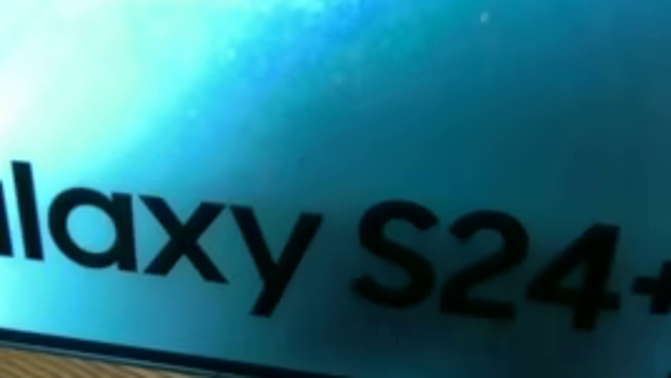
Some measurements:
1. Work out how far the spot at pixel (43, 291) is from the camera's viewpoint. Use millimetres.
Close to 68 mm.
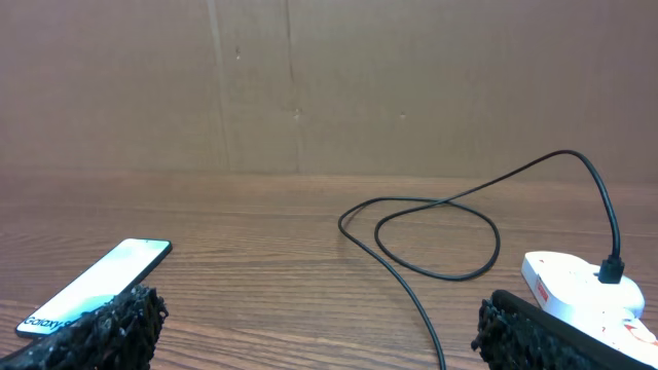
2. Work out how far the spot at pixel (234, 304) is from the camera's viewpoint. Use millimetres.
Close to 351 mm.
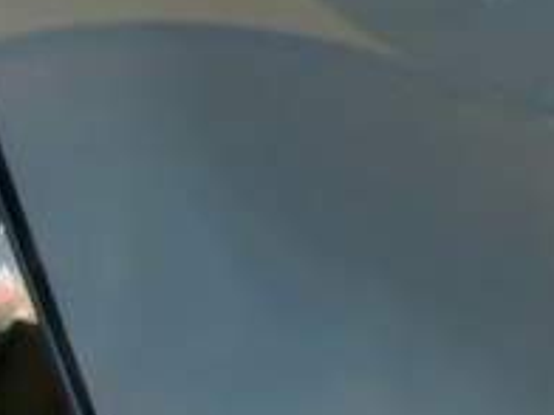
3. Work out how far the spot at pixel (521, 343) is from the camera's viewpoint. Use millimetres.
Close to 71 mm.
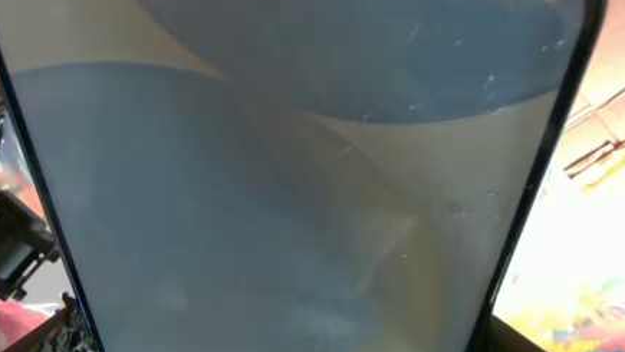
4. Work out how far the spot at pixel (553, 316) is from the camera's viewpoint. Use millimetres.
Close to 1357 mm.
